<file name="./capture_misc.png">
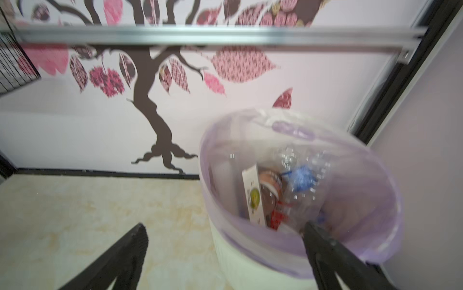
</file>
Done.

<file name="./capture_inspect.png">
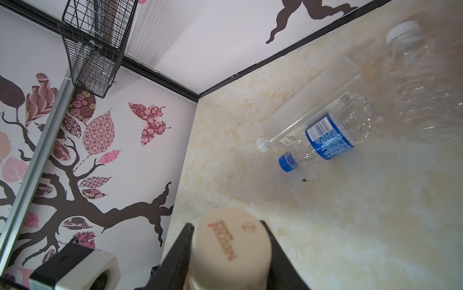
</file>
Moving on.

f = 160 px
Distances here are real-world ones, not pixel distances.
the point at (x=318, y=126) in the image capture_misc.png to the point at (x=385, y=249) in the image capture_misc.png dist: 19.3 centimetres
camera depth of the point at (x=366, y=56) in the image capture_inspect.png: 27.4 centimetres
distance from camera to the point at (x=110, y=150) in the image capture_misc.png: 57.0 centimetres
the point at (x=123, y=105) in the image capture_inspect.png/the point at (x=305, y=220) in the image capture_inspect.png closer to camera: the point at (x=305, y=220) in the image capture_inspect.png
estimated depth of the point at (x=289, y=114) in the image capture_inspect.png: 29.3 centimetres
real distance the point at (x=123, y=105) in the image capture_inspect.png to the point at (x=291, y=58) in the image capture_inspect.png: 62.4 centimetres
